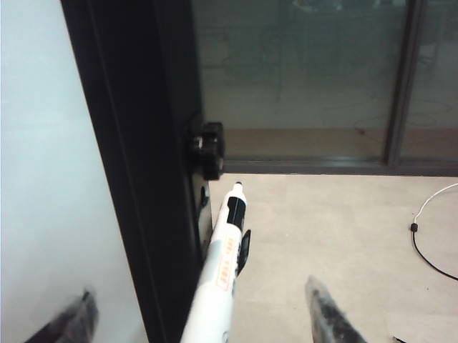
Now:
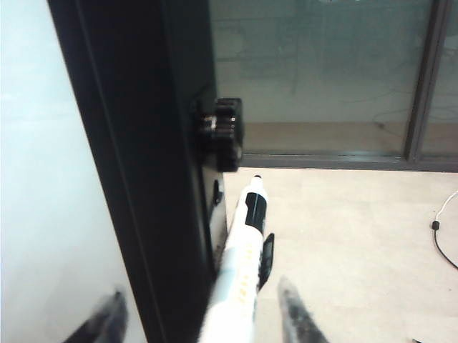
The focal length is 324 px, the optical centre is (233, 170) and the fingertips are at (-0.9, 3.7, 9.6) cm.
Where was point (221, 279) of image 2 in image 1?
[207, 265]
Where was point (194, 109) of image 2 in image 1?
[186, 132]
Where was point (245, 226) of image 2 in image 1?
[227, 224]
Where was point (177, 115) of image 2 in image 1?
[173, 137]
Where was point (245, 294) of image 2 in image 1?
[226, 275]
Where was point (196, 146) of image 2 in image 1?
[187, 160]
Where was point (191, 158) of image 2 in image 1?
[183, 170]
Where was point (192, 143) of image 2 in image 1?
[184, 158]
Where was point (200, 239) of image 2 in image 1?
[191, 234]
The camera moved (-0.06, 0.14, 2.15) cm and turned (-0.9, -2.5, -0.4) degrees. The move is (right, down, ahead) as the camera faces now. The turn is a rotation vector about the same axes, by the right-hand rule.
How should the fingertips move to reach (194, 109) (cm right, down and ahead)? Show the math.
Same point in image 1: (186, 132)
Lens distortion: small
With the camera's turn undone = (186, 132) rotated by (0.9, 2.5, 0.4) degrees = (201, 127)
Disparity in y = 127 - 109 = 18 px
Pixels from centre = 127 - 170 = -43 px
Depth = (focal length · move down - pixels from centre · move ahead) / disparity = (324 · 0.14 - (-43) · 2.15) / 18 = (45.36 - (-92.45)) / 18 = 137.81 / 18 = 7.7 cm
Right of the camera = (x - centre x) · depth / focal length = (194 - 233) · 7.7 / 324 = -0.9 cm
Down from the camera = (y - centre y) · depth / focal length = (109 - 170) · 7.7 / 324 = -1.4 cm
From the fingertips = (right, down, depth) - fingertips = (-0.9, -1.4, 7.7) - (-0.9, 3.7, 9.6) = (0.0, -5.1, -1.9) cm
Between the fingers? no
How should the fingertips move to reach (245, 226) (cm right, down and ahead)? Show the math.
Same point in image 1: (227, 224)
Lens distortion: small
With the camera's turn undone = (227, 224) rotated by (0.9, 2.5, 0.4) degrees = (241, 219)
Disparity in y = 219 - 226 = -7 px, too small to triangulate
Depth by eye ≈ 12.6 cm
Right of the camera = (x - centre x) · depth / focal length = (245 - 233) · 12.6 / 324 = 0.5 cm
Down from the camera = (y - centre y) · depth / focal length = (226 - 170) · 12.6 / 324 = 2.2 cm
From the fingertips = (right, down, depth) - fingertips = (0.5, 2.2, 12.6) - (-0.9, 3.7, 9.6) = (1.4, -1.5, 3.0) cm
Between the fingers? no
